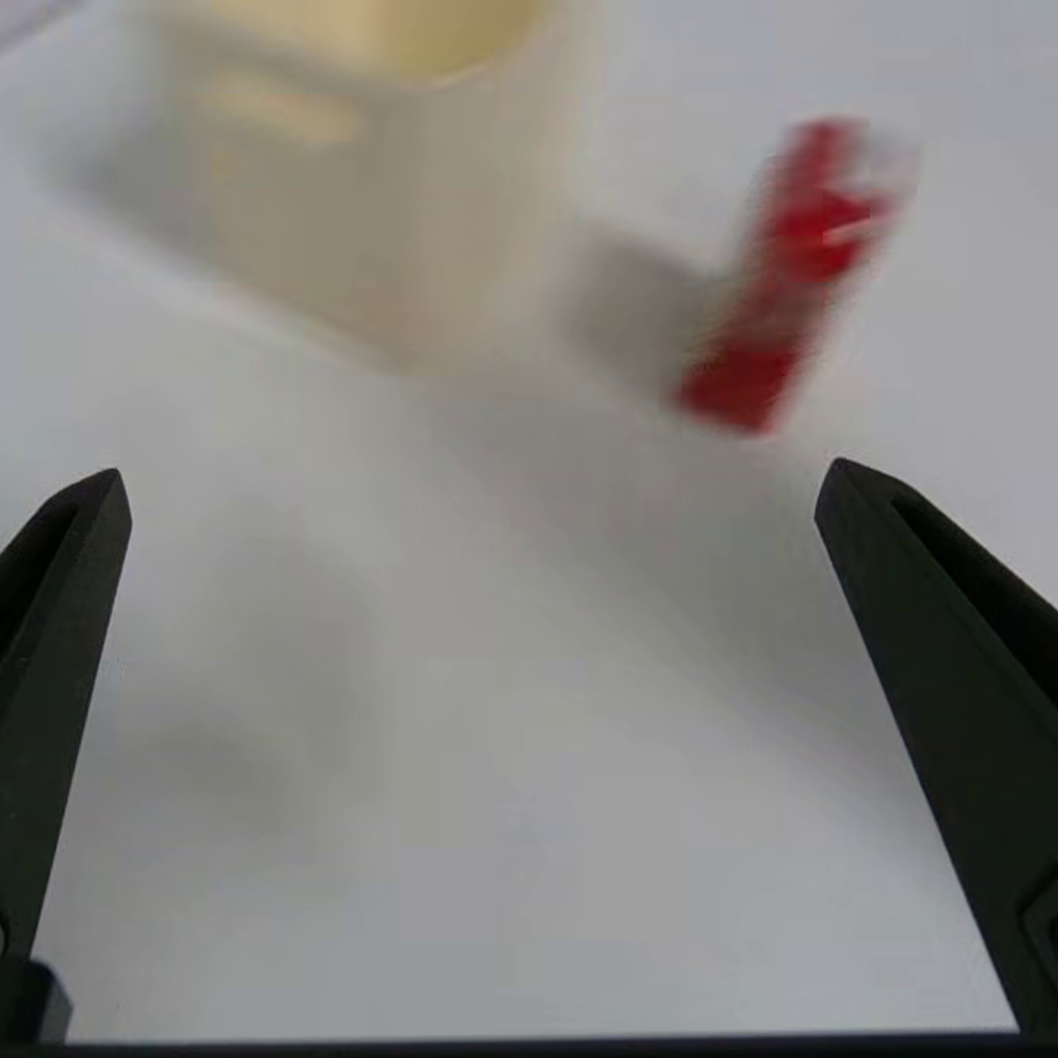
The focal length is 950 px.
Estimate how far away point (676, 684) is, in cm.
28.0
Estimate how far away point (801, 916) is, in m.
0.252
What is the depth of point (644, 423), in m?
0.320
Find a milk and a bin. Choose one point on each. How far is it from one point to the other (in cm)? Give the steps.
Milk: at (789, 272), depth ~ 24.9 cm
Bin: at (356, 177), depth ~ 25.2 cm
Offset in the image plane ~ 11.7 cm
Depth offset = 25.2 - 24.9 = 0.3 cm
Total distance = sqrt(offset in the image plane**2 + depth offset**2) = sqrt(11.7**2 + 0.3**2) = 11.7 cm
